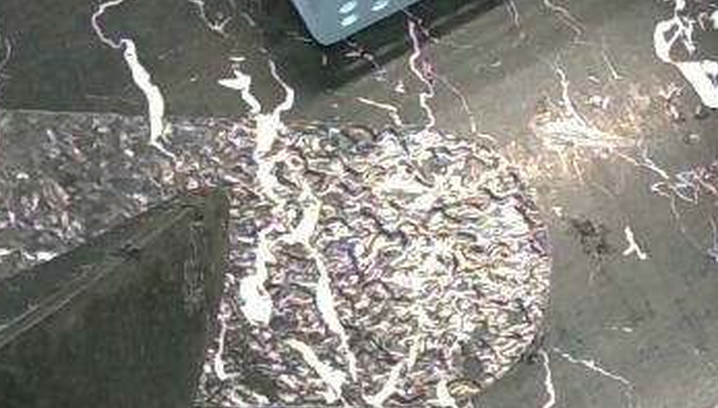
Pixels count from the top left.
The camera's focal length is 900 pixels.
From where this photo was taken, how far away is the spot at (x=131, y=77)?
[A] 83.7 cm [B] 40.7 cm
B
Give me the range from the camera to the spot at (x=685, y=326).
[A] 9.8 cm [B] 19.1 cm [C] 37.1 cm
C
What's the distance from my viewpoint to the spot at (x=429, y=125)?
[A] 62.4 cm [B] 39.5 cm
B
